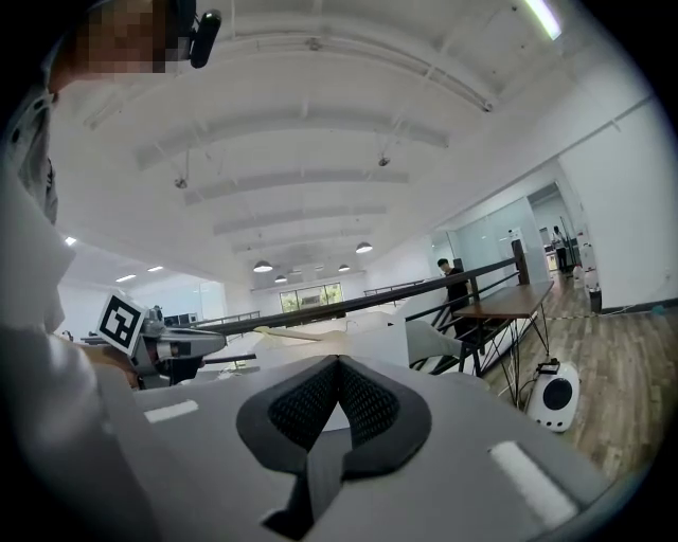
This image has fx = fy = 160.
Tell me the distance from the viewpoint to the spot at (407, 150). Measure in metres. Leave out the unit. 2.75
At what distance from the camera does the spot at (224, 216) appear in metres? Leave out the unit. 3.74
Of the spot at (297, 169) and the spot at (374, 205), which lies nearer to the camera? spot at (297, 169)
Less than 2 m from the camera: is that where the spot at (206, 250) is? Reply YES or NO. NO
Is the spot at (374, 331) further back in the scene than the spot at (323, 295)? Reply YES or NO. NO
